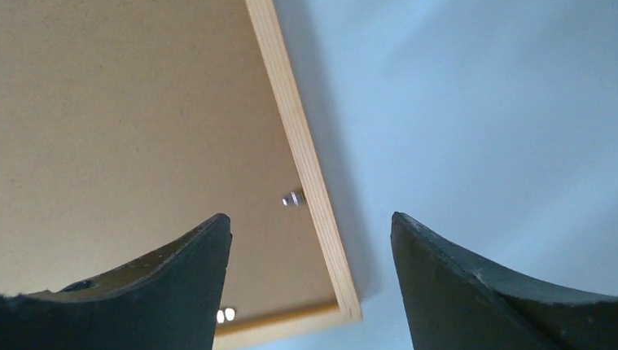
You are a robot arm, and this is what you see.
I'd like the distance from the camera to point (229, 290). Its depth is about 26.6 centimetres.
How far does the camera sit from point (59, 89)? It's roughly 22.8 centimetres from the lens.
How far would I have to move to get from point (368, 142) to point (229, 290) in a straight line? Approximately 15.3 centimetres.
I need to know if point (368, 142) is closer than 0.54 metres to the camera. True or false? True
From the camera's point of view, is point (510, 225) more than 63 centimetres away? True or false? False
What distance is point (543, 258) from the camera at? Roughly 25.9 centimetres.
